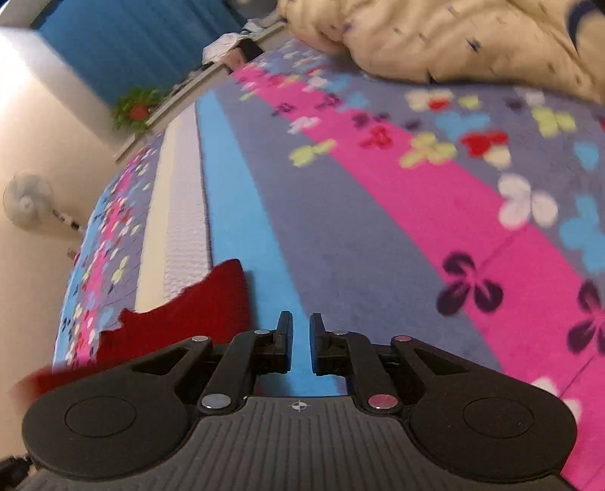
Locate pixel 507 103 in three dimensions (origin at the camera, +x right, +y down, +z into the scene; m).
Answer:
(0.299, -0.217, 0.285)

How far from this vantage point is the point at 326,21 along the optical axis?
0.423 m

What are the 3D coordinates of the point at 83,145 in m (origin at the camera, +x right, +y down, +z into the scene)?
(-1.569, -0.777, 1.494)

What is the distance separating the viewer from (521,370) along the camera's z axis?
0.150 metres

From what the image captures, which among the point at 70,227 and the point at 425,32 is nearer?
the point at 425,32

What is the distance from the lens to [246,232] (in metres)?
0.399

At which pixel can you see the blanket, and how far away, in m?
(378, 227), 0.291 m

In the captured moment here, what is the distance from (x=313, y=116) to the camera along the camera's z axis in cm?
51.8

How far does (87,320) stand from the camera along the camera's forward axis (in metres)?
0.575

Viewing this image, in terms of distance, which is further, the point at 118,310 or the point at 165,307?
the point at 118,310

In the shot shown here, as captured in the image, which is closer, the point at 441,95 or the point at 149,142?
the point at 441,95

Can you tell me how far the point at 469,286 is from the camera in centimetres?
20.8

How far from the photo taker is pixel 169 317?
351 millimetres

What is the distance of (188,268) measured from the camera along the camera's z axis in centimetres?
42.5

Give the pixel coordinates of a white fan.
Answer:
(27, 202)

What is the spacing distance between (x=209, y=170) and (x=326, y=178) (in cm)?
34.0

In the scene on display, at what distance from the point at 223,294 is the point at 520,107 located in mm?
479

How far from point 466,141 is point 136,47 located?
102.40 inches

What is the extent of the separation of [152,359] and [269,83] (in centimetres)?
93.4
